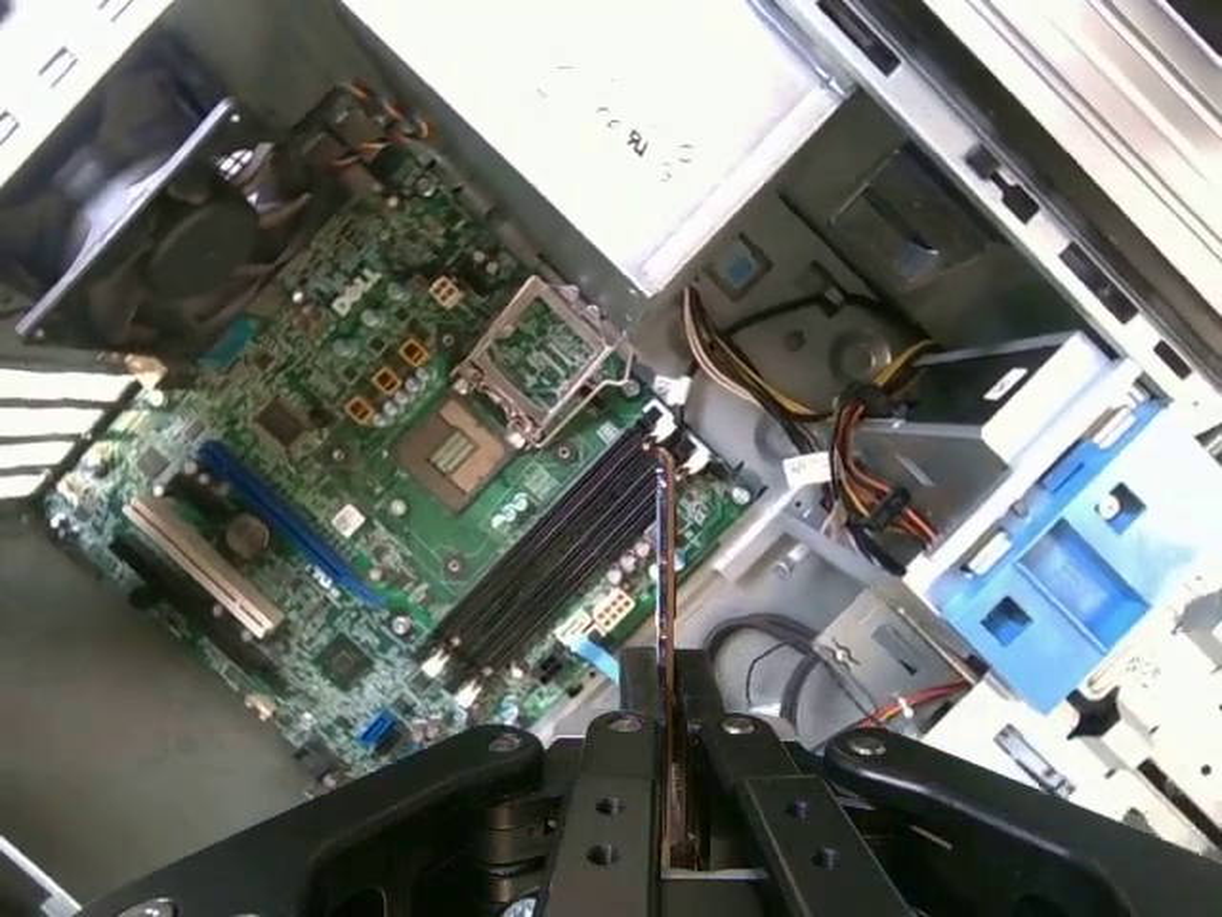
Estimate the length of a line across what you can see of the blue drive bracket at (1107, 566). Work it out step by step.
Real size: about 4.5 cm
Edges: (1032, 490), (1148, 608)
Size in the image = sqrt((1148 - 1032)^2 + (608 - 490)^2) = 165 px
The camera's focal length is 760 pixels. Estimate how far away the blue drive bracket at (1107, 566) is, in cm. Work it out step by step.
Depth = focal length * real size / size in the image = 760 * 4.5 / 165 = 20.7 cm
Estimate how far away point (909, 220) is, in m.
0.210
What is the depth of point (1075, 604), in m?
0.211
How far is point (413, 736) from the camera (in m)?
0.357
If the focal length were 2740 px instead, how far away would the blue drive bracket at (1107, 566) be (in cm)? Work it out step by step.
Depth = focal length * real size / size in the image = 2740 * 4.5 / 165 = 74.7 cm
